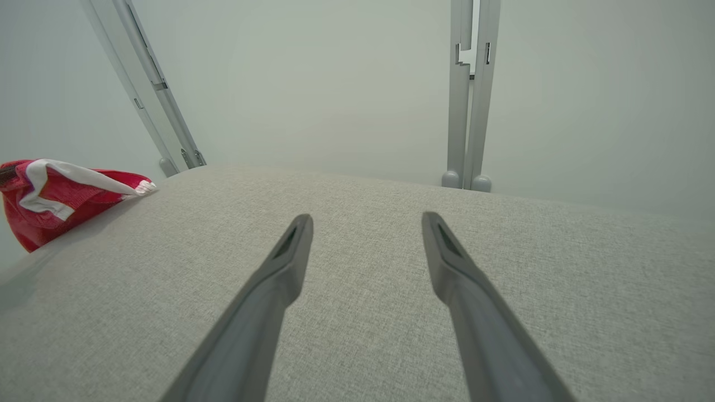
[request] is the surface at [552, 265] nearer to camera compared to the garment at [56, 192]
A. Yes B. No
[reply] A. Yes
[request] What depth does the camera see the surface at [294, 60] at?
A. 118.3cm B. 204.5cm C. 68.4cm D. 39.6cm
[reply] C. 68.4cm
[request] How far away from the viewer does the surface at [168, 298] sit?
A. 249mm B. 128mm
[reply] A. 249mm
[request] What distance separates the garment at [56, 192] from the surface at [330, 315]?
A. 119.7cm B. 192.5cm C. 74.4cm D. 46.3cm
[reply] D. 46.3cm
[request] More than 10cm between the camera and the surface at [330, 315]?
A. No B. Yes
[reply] B. Yes
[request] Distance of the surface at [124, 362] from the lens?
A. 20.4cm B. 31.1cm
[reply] A. 20.4cm
